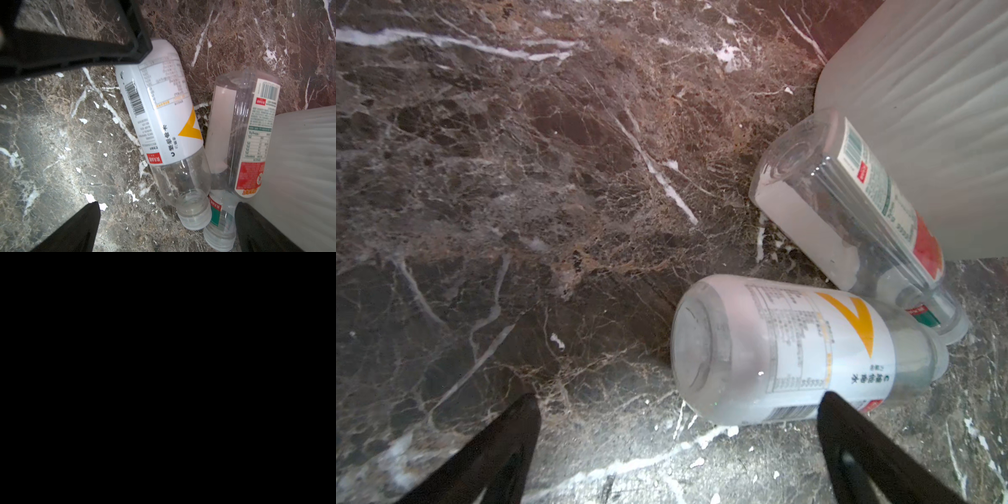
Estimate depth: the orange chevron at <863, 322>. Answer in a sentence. Its depth is about 5.8 in.
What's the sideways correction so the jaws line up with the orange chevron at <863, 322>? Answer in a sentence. My estimate is 3.9 in to the right.
